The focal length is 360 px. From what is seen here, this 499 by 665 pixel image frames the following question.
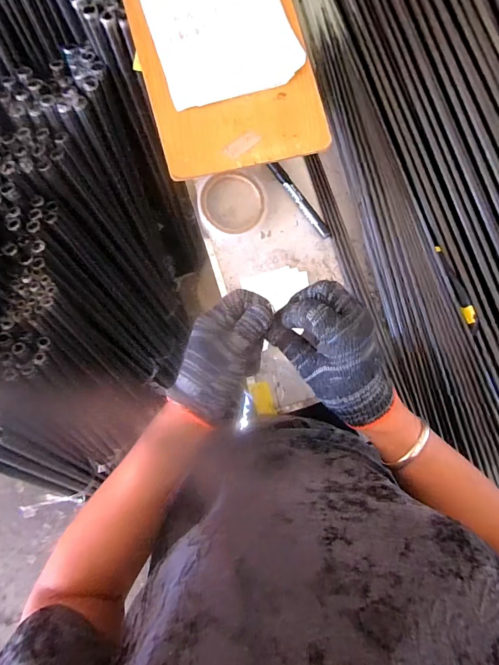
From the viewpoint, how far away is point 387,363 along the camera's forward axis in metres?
0.525

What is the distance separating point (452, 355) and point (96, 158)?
26.16 inches

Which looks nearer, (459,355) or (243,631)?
(243,631)

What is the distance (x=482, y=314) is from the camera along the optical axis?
514mm

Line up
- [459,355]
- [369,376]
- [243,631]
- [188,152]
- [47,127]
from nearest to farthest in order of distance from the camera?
1. [243,631]
2. [369,376]
3. [188,152]
4. [459,355]
5. [47,127]

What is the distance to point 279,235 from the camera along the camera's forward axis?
20.71 inches

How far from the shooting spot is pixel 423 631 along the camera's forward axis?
188 millimetres

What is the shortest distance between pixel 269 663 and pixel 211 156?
0.434m

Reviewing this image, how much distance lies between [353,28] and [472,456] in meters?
0.637

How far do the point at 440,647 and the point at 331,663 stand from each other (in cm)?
5.7

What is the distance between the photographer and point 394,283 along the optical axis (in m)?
0.515

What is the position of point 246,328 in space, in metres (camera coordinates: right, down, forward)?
(-0.003, -0.004, 0.326)

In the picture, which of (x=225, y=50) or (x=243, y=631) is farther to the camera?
(x=225, y=50)

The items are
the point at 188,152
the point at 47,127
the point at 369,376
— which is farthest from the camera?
the point at 47,127

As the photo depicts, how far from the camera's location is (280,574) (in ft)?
0.703

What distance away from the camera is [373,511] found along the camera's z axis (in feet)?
0.852

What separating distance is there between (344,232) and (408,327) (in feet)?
0.546

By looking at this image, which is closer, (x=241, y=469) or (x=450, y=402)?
(x=241, y=469)

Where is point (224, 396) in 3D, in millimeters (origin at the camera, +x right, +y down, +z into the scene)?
(-22, 58, 325)

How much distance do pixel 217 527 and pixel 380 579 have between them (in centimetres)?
10.4

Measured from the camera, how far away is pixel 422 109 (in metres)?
0.522

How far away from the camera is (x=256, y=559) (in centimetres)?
22.0

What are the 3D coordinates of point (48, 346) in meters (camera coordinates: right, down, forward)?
(-0.315, 0.022, 0.562)
